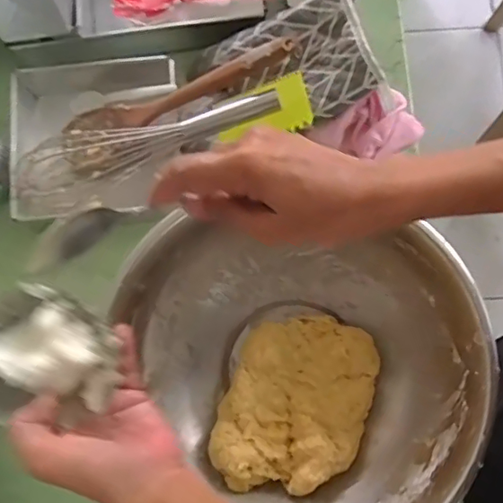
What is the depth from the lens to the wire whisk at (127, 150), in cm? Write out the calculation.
Edge pixels: (23, 213), (272, 91)
Physical span parallel to the image plane: about 30.3 cm
Apparent span = sqrt((272 - 23)^2 + (213 - 91)^2) = 277 px
Focal length: about 510 px
Distance = focal length * physical span / apparent span = 510 * 30.3 / 277 = 55.8 cm
